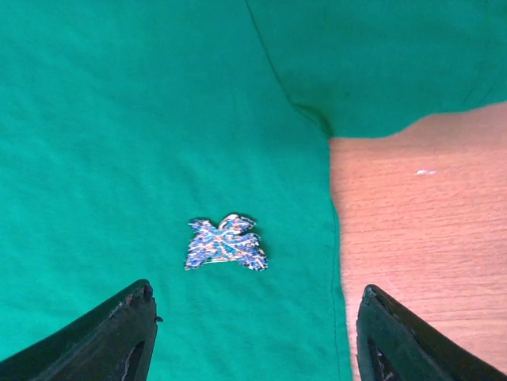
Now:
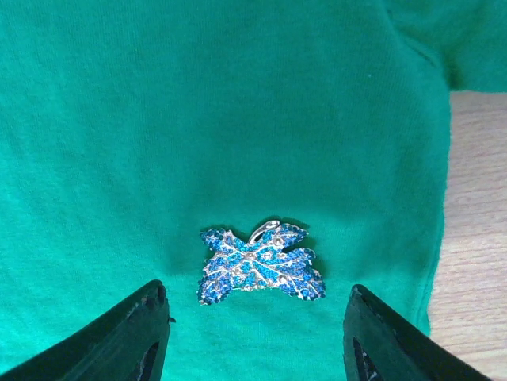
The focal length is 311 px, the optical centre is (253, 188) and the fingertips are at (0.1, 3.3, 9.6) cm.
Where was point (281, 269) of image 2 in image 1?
[238, 247]
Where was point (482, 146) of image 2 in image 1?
[361, 171]
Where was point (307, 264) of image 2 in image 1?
[255, 245]
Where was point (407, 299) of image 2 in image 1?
[322, 273]
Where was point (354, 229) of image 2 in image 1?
[284, 223]
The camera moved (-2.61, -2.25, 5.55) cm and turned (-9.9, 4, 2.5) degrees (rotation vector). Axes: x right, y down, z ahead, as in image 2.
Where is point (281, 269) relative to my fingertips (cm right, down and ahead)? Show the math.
In image 1: (238, 247)
Lens distortion: small
Without the rotation = (238, 247) rotated by (9.9, -4, -2.5) degrees = (218, 194)
Parallax in y = 194 - 269 = -75 px
Pixels from centre = 194 - 188 = 6 px
Depth = (focal length × move down - pixels from centre × move ahead) / parallax = (311 × (-2.25) - 6 × 5.55) / (-75) = (-699.75 - 33.3) / (-75) = -733.05 / (-75) = 9.8 cm
Right of the camera = (x - centre x) × depth / focal length = (281 - 253) × 9.8 / 311 = 0.9 cm
Down from the camera = (y - centre y) × depth / focal length = (269 - 188) × 9.8 / 311 = 2.6 cm
Offset = (right, down, depth) - fingertips = (0.9, 2.6, 9.8) - (0.1, 3.3, 9.6) = (0.8, -0.7, 0.2) cm
Is that point where the fingertips would close? maybe
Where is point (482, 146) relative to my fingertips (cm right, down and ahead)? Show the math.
In image 1: (361, 171)
Lens distortion: small
Without the rotation = (361, 171) rotated by (9.9, -4, -2.5) degrees = (338, 113)
Parallax in x = 338 - 482 = -144 px
Pixels from centre = 338 - 253 = 85 px
Depth = (focal length × move right - pixels from centre × move ahead) / parallax = (311 × (-2.61) - 85 × 5.55) / (-144) = (-811.71 - 471.75) / (-144) = -1283.46 / (-144) = 8.9 cm
Right of the camera = (x - centre x) × depth / focal length = (482 - 253) × 8.9 / 311 = 6.6 cm
Down from the camera = (y - centre y) × depth / focal length = (146 - 188) × 8.9 / 311 = -1.2 cm
Offset = (right, down, depth) - fingertips = (6.6, -1.2, 8.9) - (0.1, 3.3, 9.6) = (6.5, -4.5, -0.7) cm
Is that point where the fingertips would close? no
